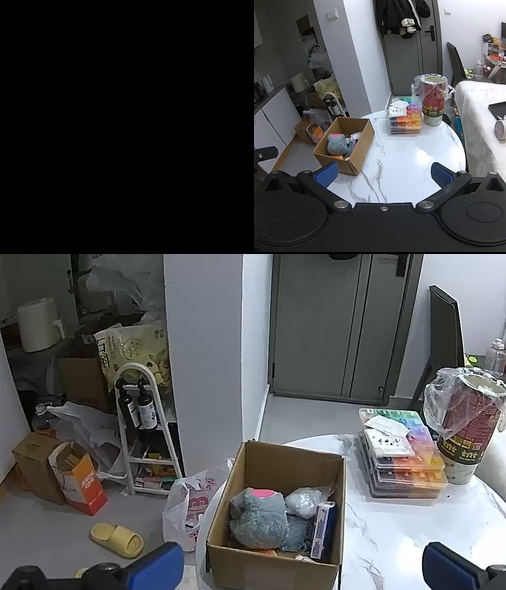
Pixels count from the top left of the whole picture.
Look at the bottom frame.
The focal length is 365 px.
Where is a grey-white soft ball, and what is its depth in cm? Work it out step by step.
Position in the image: (305, 501)
Opposite edges: (307, 487), (307, 520)
Span in the image = 520 - 487 = 33 px
Physical span ~ 4.7 cm
Depth = focal length * physical span / span in the image = 365 * 4.7 / 33 = 52.0 cm
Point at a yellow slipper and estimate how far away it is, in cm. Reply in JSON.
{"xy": [117, 538], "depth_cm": 121.9}
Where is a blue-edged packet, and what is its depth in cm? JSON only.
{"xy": [324, 531], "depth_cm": 46.1}
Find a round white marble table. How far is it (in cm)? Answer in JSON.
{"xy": [406, 548], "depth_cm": 53.4}
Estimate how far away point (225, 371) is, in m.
1.15
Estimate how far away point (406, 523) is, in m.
0.57
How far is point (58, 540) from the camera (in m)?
1.22
